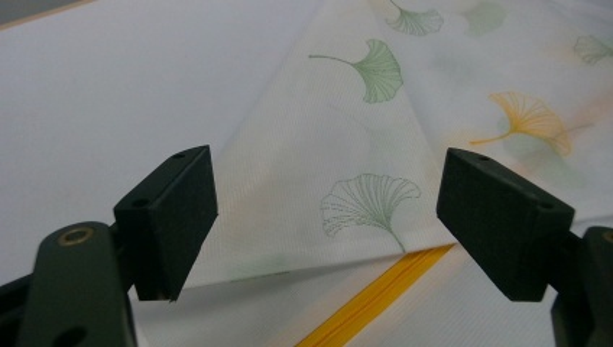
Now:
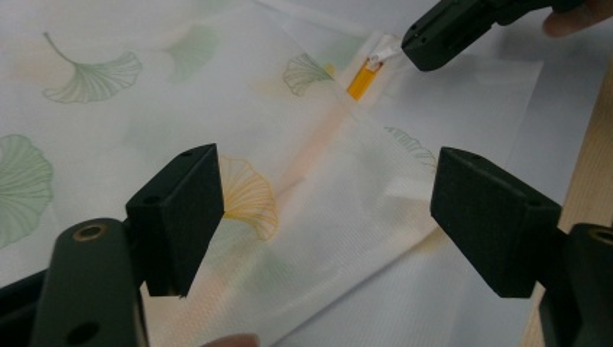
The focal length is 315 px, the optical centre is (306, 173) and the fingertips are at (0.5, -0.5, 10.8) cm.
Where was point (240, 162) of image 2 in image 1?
[534, 100]
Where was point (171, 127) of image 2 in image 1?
[472, 65]
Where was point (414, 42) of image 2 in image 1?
out of view
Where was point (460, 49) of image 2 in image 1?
out of view
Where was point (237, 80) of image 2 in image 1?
[527, 44]
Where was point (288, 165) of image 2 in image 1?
[578, 112]
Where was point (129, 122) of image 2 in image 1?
[439, 54]
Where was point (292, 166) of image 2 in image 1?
[582, 113]
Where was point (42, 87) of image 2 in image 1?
[384, 16]
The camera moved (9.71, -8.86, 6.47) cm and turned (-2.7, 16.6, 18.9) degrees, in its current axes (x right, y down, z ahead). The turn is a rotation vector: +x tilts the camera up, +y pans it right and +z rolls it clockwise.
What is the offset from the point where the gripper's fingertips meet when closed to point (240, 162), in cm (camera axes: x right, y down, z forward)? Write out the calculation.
Same point in image 1: (534, 100)
Lens distortion: small
With the camera's turn undone = (534, 100) rotated by (2.7, -16.6, -18.9) degrees = (388, 47)
Shift in x = 388 − 240 = 148 px
Pixels from centre = 388 − 306 = 82 px
Depth = (focal length × move right − pixels from centre × move ahead) / shift = (315 × 9.71 − 82 × 6.47) / 148 = (3058.65 − 530.54) / 148 = 2528.11 / 148 = 17.1 cm
Right of the camera = (x − centre x) × depth / focal length = (240 − 306) × 17.1 / 315 = -3.6 cm
Down from the camera = (y − centre y) × depth / focal length = (162 − 173) × 17.1 / 315 = -0.6 cm
From the fingertips = (right, down, depth) − fingertips = (-3.6, -0.6, 17.1) − (0.5, -0.5, 10.8) = (-4.1, -0.1, 6.3) cm
Between the fingers? no
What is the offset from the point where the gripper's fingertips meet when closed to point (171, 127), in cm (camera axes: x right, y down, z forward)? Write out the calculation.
Same point in image 1: (472, 65)
Lens distortion: small
With the camera's turn undone = (472, 65) rotated by (2.7, -16.6, -18.9) degrees = (330, 27)
Shift in x = 330 − 171 = 159 px
Pixels from centre = 330 − 306 = 24 px
Depth = (focal length × move right − pixels from centre × move ahead) / shift = (315 × 9.71 − 24 × 6.47) / 159 = (3058.65 − 155.28) / 159 = 2903.37 / 159 = 18.3 cm
Right of the camera = (x − centre x) × depth / focal length = (171 − 306) × 18.3 / 315 = -7.8 cm
Down from the camera = (y − centre y) × depth / focal length = (127 − 173) × 18.3 / 315 = -2.7 cm
From the fingertips = (right, down, depth) − fingertips = (-7.8, -2.7, 18.3) − (0.5, -0.5, 10.8) = (-8.3, -2.2, 7.5) cm
Between the fingers? no
